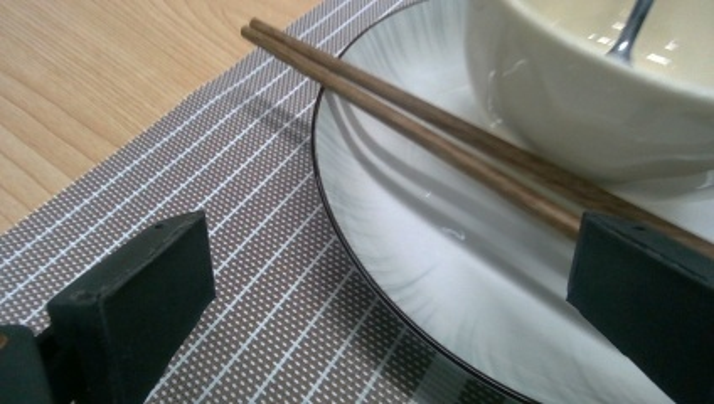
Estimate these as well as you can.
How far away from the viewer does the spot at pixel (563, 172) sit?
~10.4 cm
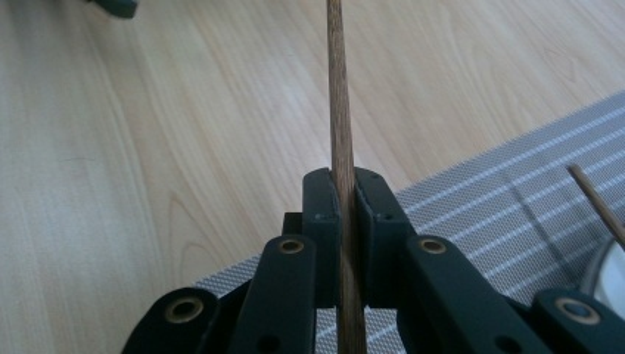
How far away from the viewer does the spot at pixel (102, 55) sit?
~21.4 cm
